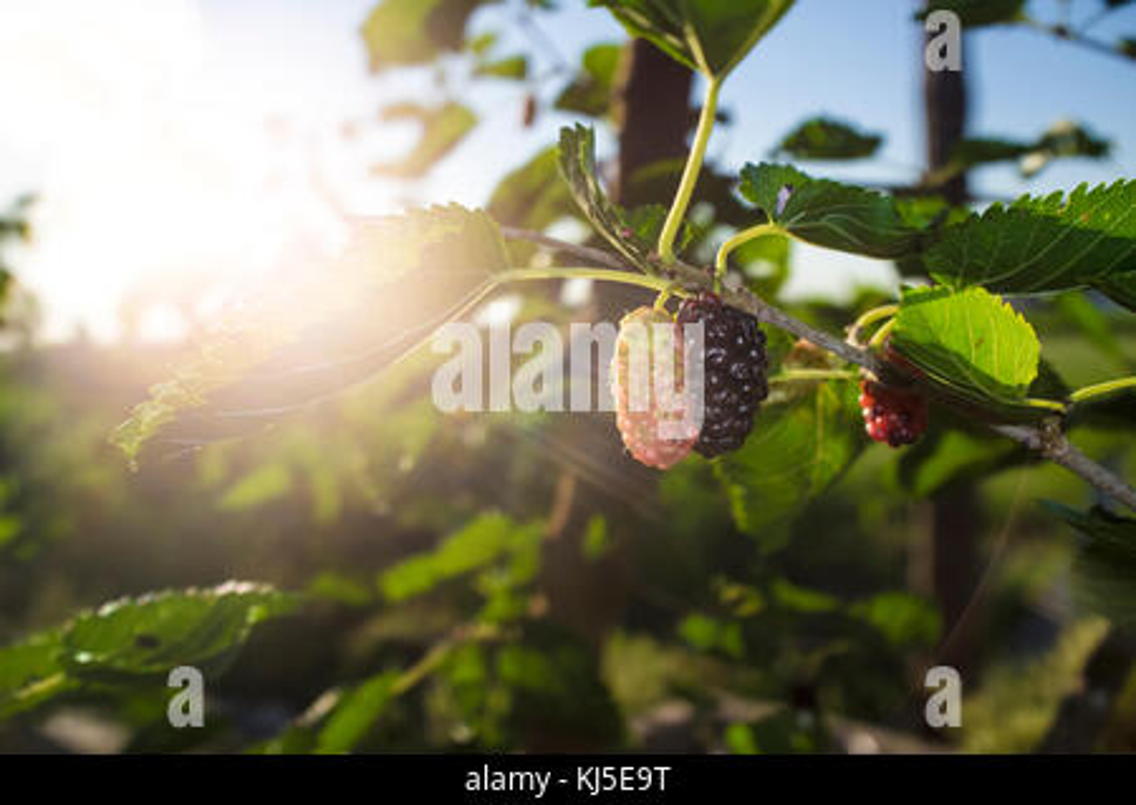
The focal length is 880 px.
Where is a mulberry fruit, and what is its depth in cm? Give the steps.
Pixel: (652, 389)
Edges: (642, 309), (662, 468)
Apparent size = √((662 - 642)² + (468 - 309)²) = 160 px
Real size ≈ 2.3 cm
Depth = focal length × real size / apparent size = 880 × 2.3 / 160 = 12.6 cm
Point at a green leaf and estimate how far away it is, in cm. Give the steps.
Pixel: (329, 326)
Edges: (112, 442), (496, 225)
Apparent size = √((496 - 112)² + (442 - 225)²) = 441 px
Real size ≈ 6.1 cm
Depth = focal length × real size / apparent size = 880 × 6.1 / 441 = 12.2 cm
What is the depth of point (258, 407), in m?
0.122
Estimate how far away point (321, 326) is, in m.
0.122
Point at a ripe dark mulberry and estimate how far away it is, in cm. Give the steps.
Pixel: (725, 372)
Edges: (713, 293), (733, 450)
Apparent size = √((733 - 713)² + (450 - 293)²) = 158 px
Real size ≈ 2.3 cm
Depth = focal length × real size / apparent size = 880 × 2.3 / 158 = 12.8 cm
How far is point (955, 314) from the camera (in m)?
0.119
